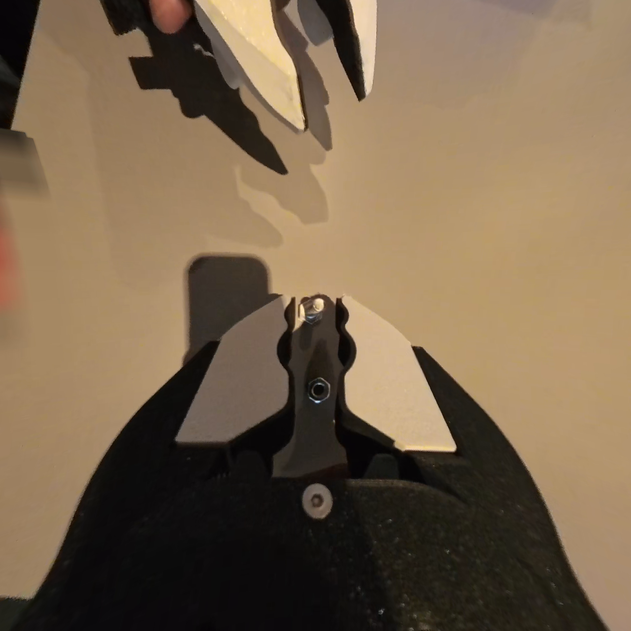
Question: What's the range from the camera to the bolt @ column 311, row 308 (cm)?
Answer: 16.1 cm

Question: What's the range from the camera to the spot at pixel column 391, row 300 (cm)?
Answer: 18.4 cm

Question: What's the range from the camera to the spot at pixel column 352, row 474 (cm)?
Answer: 16.5 cm

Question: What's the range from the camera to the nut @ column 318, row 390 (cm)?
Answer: 16.6 cm

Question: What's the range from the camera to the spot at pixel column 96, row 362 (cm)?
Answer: 14.6 cm

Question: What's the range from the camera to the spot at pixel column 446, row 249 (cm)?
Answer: 19.7 cm

